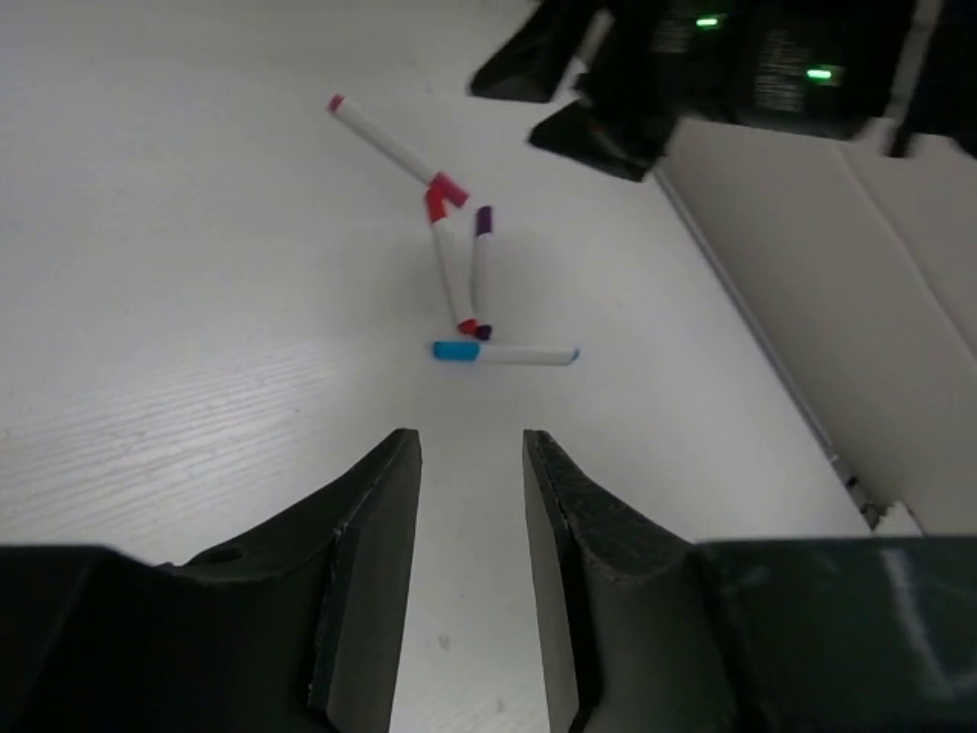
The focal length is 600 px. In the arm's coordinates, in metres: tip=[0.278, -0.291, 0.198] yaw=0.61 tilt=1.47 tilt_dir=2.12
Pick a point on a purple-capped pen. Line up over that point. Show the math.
Purple-capped pen: at (480, 268)
Where the gripper would land: (279, 589)
Offset right in the picture: about 0.104 m
Offset up in the picture: about 0.245 m
Picture right, in the arm's axes = (cos(yaw), sin(yaw)) = (cos(0.61), sin(0.61)) = (0.820, 0.573)
Picture up, in the arm's axes = (-sin(yaw), cos(yaw)) = (-0.573, 0.820)
Move = offset right * picture right + offset up * picture up = 0.104 * (0.820, 0.573) + 0.245 * (-0.573, 0.820) = (-0.055, 0.260) m
Target = tip + move = (0.278, -0.291) + (-0.055, 0.260) = (0.223, -0.031) m
Length of the move = sqrt((-0.055)^2 + 0.260^2) = 0.266 m
Already lined up (within 0.02 m)? 0.266 >= 0.02, so no
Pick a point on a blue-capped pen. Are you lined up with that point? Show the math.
Blue-capped pen: at (504, 353)
Where the gripper would land: (279, 589)
Offset right in the picture: about 0.127 m
Offset up in the picture: about 0.177 m
Picture right, in the arm's axes = (cos(yaw), sin(yaw)) = (cos(0.61), sin(0.61)) = (0.820, 0.573)
Picture up, in the arm's axes = (-sin(yaw), cos(yaw)) = (-0.573, 0.820)
Move = offset right * picture right + offset up * picture up = 0.127 * (0.820, 0.573) + 0.177 * (-0.573, 0.820) = (0.003, 0.218) m
Target = tip + move = (0.278, -0.291) + (0.003, 0.218) = (0.281, -0.073) m
Length of the move = sqrt(0.003^2 + 0.218^2) = 0.218 m
Lined up (within 0.02 m)? 0.218 >= 0.02, so no
